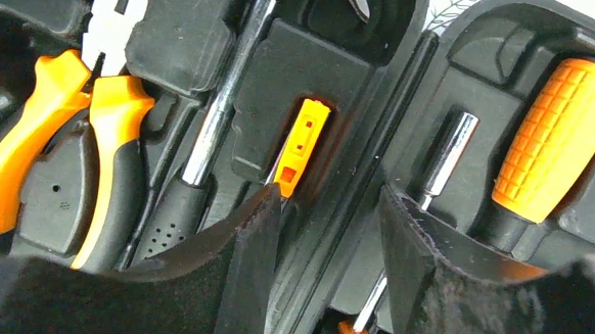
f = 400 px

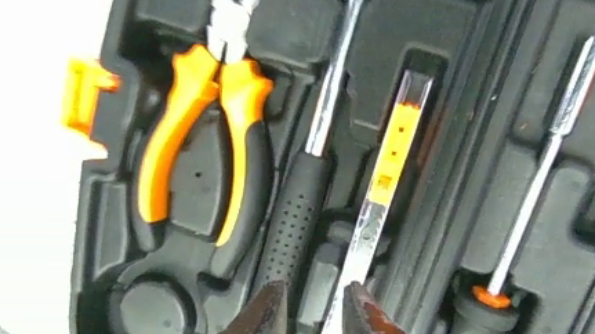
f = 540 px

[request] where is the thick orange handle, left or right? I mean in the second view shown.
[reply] left
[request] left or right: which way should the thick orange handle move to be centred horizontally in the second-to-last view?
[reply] left
